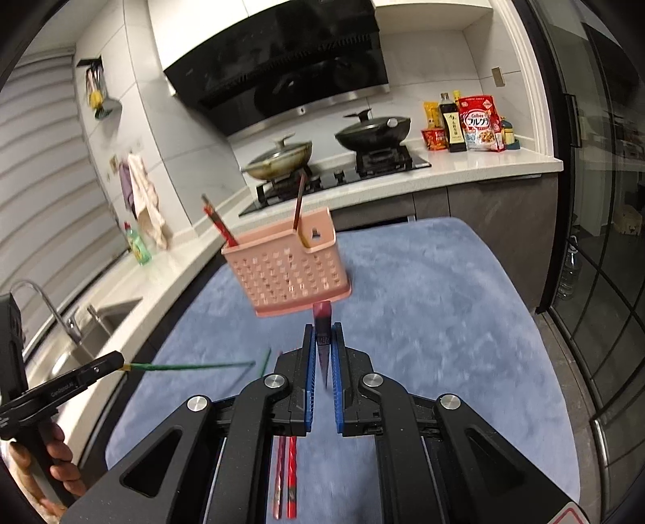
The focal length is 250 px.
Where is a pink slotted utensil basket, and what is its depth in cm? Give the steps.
Position in the image: (285, 270)
Endpoints: (273, 223), (298, 310)
Apparent size = sqrt((298 - 273)^2 + (310 - 223)^2) = 91 px
Physical size ≈ 15.9 cm
Distance from the camera = focal length * physical size / apparent size = 250 * 15.9 / 91 = 43.7 cm
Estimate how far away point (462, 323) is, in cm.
30.0
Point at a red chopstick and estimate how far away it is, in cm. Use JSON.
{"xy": [292, 448], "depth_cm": 22.6}
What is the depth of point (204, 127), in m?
0.997
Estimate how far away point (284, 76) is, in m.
0.864
